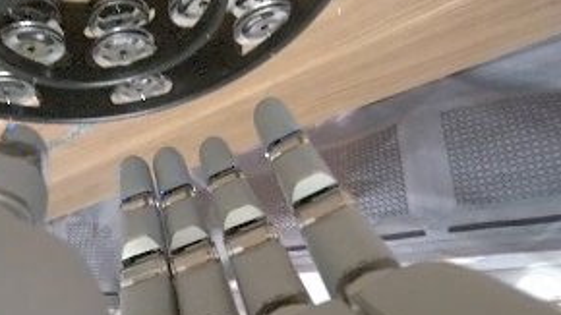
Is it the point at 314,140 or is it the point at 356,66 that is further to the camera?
the point at 314,140

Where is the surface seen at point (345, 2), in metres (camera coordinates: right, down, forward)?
(0.038, -0.094, 0.339)

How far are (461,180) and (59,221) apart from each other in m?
0.669

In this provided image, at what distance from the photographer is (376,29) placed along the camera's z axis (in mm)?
392

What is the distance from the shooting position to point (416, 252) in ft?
1.578

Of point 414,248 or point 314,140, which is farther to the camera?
point 314,140

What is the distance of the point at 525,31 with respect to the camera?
19.21 inches

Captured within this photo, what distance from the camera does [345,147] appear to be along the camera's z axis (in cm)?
55.5

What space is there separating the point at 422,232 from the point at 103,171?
1.246 ft

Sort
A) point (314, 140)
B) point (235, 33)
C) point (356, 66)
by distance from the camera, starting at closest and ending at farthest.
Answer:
1. point (235, 33)
2. point (356, 66)
3. point (314, 140)

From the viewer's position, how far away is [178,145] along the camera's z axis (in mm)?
534

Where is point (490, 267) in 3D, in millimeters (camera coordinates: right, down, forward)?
(183, 98, 458)

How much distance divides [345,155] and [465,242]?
14.7cm

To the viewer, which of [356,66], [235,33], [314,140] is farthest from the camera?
[314,140]

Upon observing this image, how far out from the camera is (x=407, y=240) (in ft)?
1.598

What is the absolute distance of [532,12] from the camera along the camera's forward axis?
454mm

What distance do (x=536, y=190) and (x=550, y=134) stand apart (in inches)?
1.97

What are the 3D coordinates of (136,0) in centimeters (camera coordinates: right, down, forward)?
(-7.9, -7.8, 23.7)

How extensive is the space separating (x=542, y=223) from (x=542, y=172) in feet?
0.140

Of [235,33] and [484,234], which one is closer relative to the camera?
[235,33]

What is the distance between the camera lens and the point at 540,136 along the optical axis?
487mm

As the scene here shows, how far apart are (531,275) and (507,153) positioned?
0.346 ft

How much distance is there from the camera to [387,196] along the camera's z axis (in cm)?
50.7
